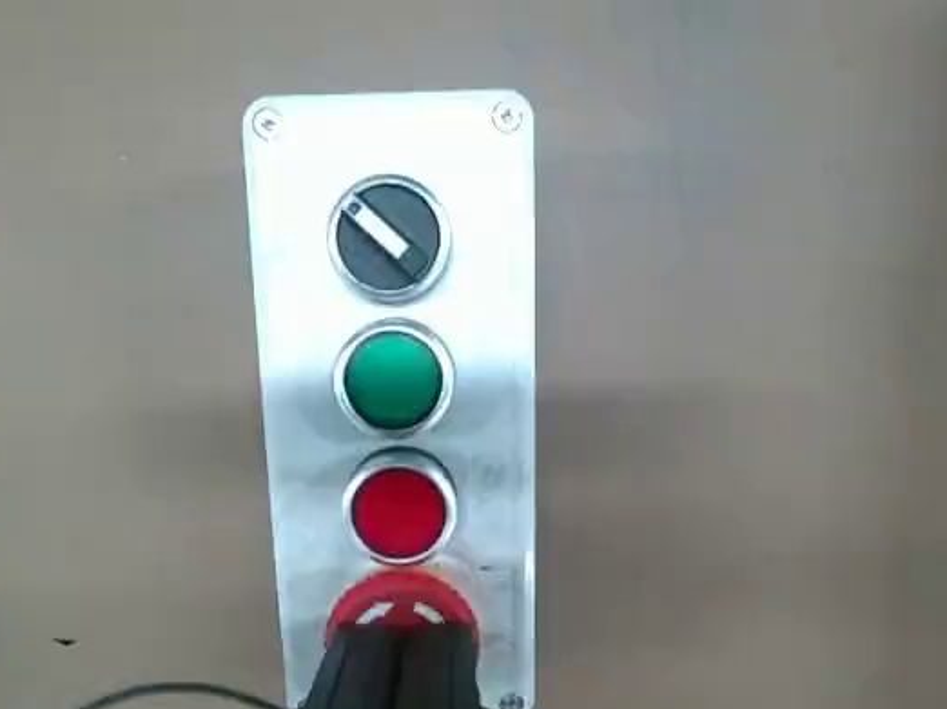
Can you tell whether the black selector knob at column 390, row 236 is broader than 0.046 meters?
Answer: no
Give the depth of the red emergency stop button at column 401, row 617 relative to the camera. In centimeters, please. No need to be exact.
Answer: approx. 17 centimeters
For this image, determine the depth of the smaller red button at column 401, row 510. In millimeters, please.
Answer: approx. 175 millimeters
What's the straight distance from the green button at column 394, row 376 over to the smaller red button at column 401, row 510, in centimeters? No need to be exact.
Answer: approx. 3 centimeters
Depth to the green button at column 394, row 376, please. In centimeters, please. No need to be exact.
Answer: approx. 17 centimeters
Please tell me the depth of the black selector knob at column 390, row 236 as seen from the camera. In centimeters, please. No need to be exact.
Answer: approx. 16 centimeters
